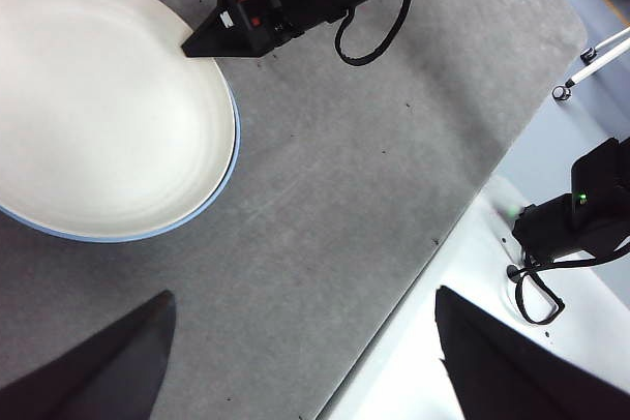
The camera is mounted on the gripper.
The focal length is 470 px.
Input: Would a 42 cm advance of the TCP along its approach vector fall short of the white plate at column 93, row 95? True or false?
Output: False.
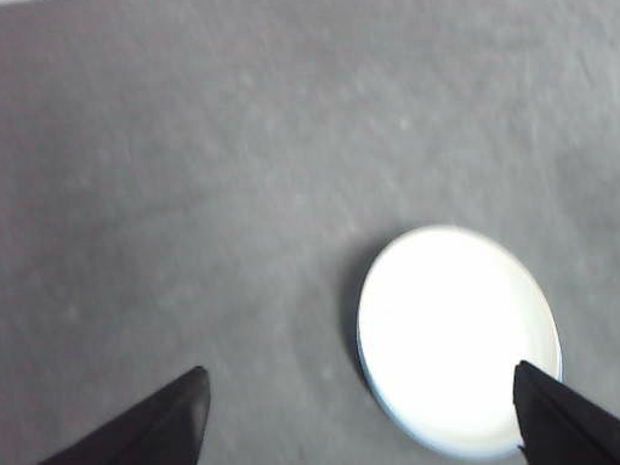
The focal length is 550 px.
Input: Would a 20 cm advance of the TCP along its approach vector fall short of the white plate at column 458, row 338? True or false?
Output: True.
